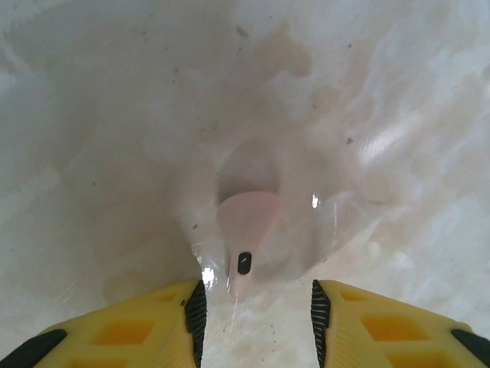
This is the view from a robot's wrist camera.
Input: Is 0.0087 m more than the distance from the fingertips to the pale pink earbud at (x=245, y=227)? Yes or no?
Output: No
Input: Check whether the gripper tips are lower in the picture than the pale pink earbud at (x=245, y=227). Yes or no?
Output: Yes
